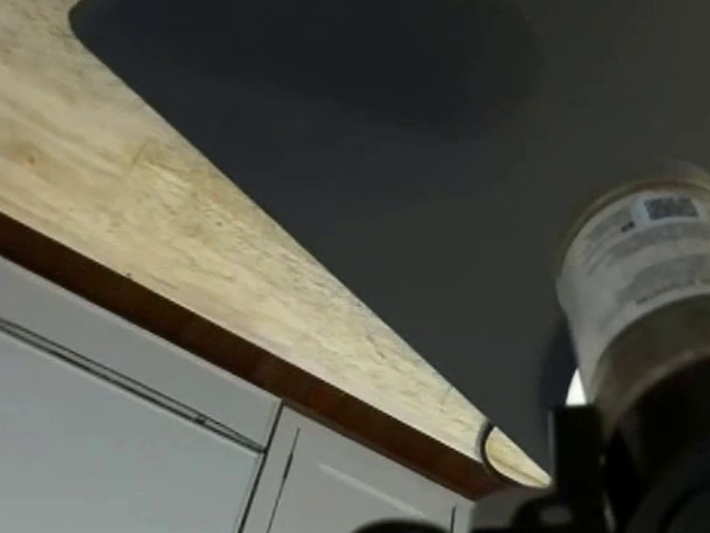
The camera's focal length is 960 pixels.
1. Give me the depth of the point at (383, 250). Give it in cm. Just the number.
35.4
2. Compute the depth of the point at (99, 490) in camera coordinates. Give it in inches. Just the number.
59.4
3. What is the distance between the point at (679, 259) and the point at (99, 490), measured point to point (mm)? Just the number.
1446
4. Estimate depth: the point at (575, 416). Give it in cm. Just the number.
15.1
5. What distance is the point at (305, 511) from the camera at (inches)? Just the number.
66.4
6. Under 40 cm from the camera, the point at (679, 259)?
yep
